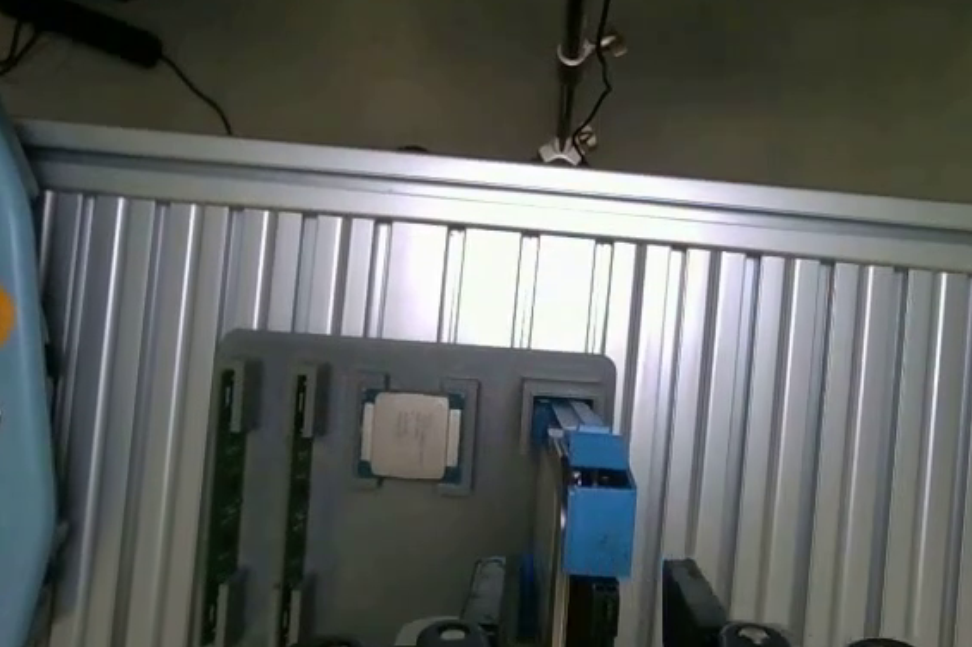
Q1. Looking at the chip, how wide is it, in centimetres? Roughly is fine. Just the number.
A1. 5

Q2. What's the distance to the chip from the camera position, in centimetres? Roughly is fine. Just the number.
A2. 33

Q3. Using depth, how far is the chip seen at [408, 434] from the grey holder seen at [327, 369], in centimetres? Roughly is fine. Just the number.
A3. 6

